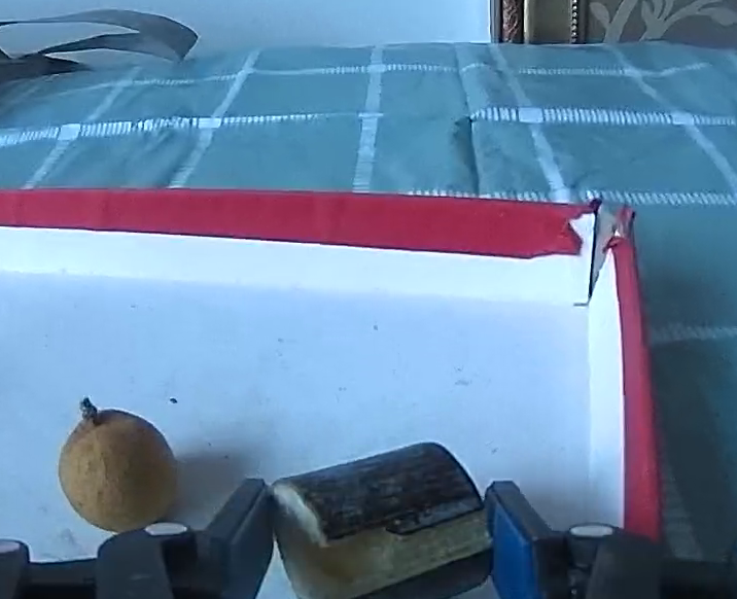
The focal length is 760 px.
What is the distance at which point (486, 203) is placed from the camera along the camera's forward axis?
0.24 metres

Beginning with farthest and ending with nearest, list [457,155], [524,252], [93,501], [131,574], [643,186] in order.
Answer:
[457,155]
[643,186]
[524,252]
[93,501]
[131,574]

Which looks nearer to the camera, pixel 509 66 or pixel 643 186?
pixel 643 186

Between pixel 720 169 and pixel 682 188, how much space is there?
36 millimetres

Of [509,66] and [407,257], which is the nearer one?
[407,257]

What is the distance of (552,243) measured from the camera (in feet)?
0.80

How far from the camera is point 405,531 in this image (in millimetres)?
125

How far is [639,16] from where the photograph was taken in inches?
24.33

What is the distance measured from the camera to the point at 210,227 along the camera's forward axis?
0.27 m

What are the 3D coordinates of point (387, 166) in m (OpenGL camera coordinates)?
(0.009, 0.064, -0.366)

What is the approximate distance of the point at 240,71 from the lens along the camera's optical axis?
0.52 metres

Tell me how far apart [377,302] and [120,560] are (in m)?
0.17

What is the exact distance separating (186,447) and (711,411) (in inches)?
5.92

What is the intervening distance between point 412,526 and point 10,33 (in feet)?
1.87

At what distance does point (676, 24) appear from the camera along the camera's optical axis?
2.030 feet

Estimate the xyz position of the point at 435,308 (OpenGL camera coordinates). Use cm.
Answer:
(2.2, -0.3, -25.0)

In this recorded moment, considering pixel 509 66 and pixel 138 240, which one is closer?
pixel 138 240

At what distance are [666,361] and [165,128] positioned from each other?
0.31 metres

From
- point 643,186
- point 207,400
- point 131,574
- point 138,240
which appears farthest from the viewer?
point 643,186

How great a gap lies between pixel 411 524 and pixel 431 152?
0.896ft

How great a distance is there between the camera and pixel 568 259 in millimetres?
244

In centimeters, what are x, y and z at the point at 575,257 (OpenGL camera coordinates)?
(6.7, 1.4, -24.3)

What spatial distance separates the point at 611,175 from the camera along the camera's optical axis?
34.7 centimetres
